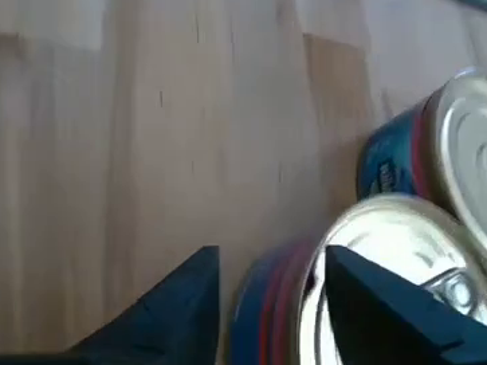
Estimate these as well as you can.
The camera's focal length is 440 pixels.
> Work out how far left or right the tin located at (463,153) is from the claw. Measure in cm. Return JSON. Count right as positive.
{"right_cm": 7.0}
> Would a 2 cm advance of the TCP along its approach vector fall short of the tin located at (463,153)? Return JSON.
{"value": true}
